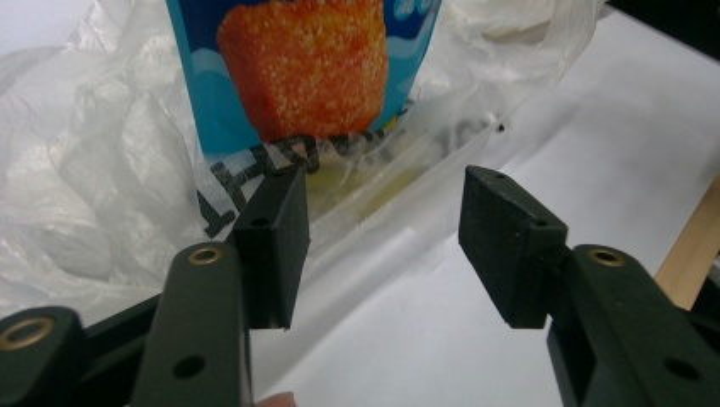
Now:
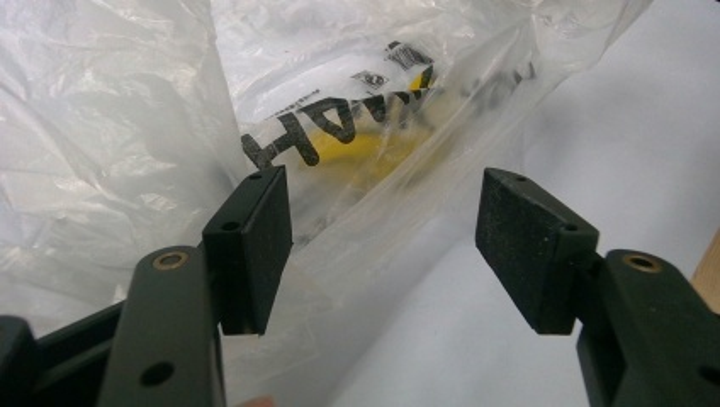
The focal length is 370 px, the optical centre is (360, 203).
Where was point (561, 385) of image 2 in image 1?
[527, 375]
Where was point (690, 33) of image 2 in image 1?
[653, 70]
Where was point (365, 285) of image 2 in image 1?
[360, 286]
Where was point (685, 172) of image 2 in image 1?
[643, 194]
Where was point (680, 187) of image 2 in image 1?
[638, 207]
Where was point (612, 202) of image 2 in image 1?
[578, 219]
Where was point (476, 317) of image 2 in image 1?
[455, 316]
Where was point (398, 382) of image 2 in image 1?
[387, 368]
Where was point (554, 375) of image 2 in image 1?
[521, 366]
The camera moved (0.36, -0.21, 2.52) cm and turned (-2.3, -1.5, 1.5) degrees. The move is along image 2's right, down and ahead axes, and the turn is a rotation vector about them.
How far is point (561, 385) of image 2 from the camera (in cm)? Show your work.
Same point in image 1: (527, 375)
Lens distortion: small
With the camera's turn undone = (527, 375) rotated by (2.3, 1.5, -1.5) degrees = (540, 355)
Disparity in y = 355 - 385 = -30 px
Pixels from centre = 355 - 203 = 152 px
Depth = (focal length × move down - pixels from centre × move ahead) / disparity = (370 × (-0.21) - 152 × 2.52) / (-30) = (-77.7 - 383.04) / (-30) = -460.74 / (-30) = 15.4 cm
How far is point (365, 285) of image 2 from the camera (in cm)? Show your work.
Same point in image 1: (360, 286)
Lens distortion: small
With the camera's turn undone = (360, 286) rotated by (2.3, 1.5, -1.5) degrees = (372, 270)
Disparity in y = 270 - 285 = -15 px
Pixels from centre = 270 - 203 = 67 px
Depth = (focal length × move down - pixels from centre × move ahead) / disparity = (370 × (-0.21) - 67 × 2.52) / (-15) = (-77.7 - 168.84) / (-15) = -246.54 / (-15) = 16.4 cm
